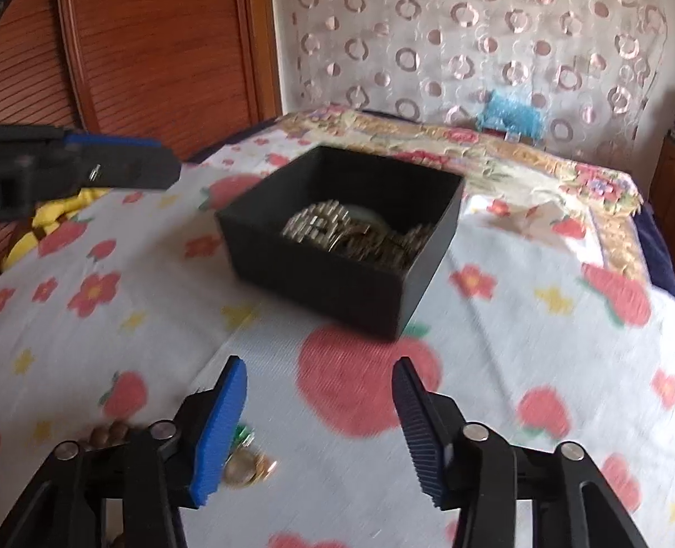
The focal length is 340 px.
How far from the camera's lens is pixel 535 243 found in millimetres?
262

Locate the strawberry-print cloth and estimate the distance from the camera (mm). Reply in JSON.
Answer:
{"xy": [516, 351], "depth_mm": 185}

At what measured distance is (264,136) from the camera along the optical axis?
1.100m

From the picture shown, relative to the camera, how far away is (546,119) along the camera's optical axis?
151.7 cm

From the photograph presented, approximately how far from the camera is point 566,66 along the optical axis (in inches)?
50.13

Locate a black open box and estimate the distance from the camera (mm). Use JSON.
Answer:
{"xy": [321, 290], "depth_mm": 194}

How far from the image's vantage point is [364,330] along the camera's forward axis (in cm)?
19.7

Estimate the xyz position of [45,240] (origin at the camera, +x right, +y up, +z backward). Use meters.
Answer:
(-0.360, 0.045, -0.309)

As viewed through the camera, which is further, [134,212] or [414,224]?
[134,212]

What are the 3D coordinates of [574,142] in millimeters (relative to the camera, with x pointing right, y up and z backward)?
(1337, 738, -1476)

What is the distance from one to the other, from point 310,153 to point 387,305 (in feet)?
0.519

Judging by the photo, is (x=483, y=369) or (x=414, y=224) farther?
(x=414, y=224)

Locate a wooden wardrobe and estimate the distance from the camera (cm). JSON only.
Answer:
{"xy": [155, 18], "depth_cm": 70.2}

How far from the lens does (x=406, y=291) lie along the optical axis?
166 millimetres

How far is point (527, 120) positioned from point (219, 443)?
2.017m

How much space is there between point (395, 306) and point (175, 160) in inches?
4.87

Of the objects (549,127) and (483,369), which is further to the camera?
(549,127)

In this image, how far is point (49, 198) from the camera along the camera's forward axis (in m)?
0.080

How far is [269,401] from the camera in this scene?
0.169 m

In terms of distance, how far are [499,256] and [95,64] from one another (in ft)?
3.283
